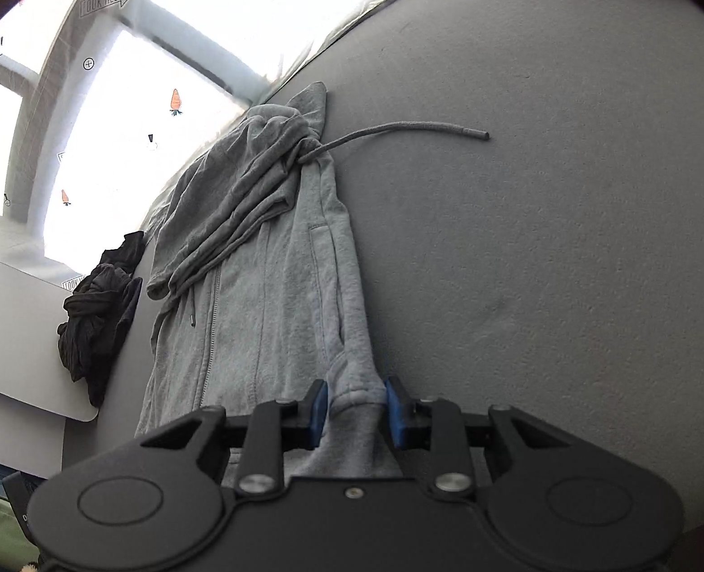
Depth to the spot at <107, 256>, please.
The spot at <107, 256> is at a depth of 839 millimeters.

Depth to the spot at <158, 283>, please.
The spot at <158, 283> is at a depth of 404 millimeters.

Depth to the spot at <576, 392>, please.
The spot at <576, 392> is at a depth of 106 millimeters.

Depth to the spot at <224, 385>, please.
The spot at <224, 385> is at a depth of 245 millimeters.

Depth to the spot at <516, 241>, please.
The spot at <516, 241> is at a depth of 151 millimeters.

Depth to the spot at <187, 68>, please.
The spot at <187, 68> is at a depth of 510 millimeters.

